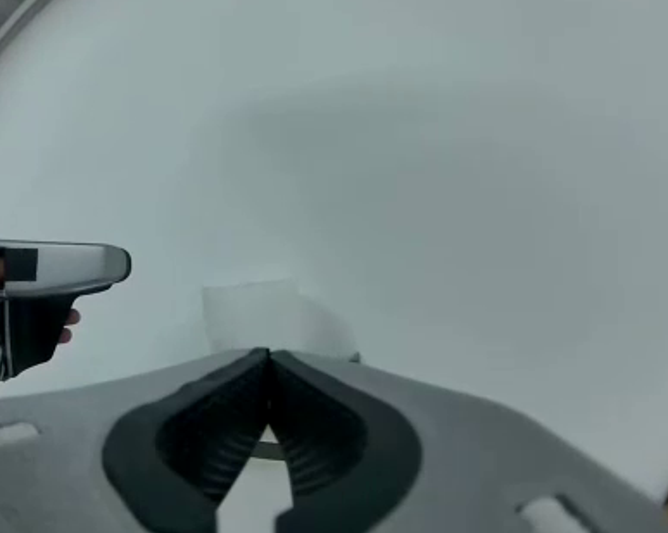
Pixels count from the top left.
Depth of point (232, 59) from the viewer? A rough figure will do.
30 cm from the camera.
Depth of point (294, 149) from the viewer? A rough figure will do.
31 cm from the camera.
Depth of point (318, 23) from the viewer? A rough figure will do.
30 cm from the camera.
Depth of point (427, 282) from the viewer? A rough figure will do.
30 cm from the camera.
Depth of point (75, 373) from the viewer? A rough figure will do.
33 cm from the camera.
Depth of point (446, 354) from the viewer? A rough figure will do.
31 cm from the camera.
